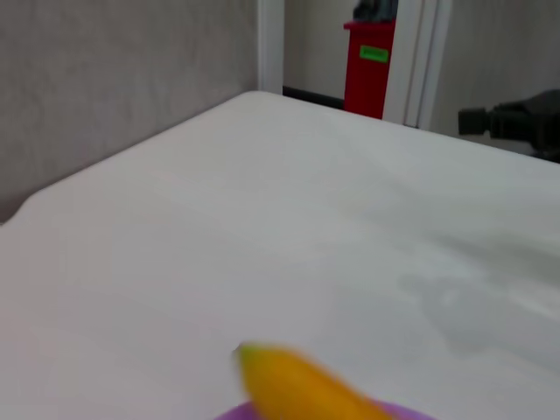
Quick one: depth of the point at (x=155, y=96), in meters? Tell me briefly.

From the lens, the point at (x=155, y=96) is about 0.693 meters away.

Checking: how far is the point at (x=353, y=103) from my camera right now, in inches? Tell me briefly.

In camera coordinates, the point at (x=353, y=103) has a depth of 79.9 inches.

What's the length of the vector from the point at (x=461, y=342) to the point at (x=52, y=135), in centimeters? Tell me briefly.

Measured in 3D, the distance from the point at (x=461, y=342) to the point at (x=52, y=135) is 45.3 centimeters.

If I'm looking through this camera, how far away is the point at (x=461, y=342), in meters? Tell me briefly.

The camera sees the point at (x=461, y=342) at a depth of 0.404 meters.

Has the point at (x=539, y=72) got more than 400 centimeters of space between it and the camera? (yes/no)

no

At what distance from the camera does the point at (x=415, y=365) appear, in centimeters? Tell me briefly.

The distance between the lens and the point at (x=415, y=365) is 38.5 centimeters.

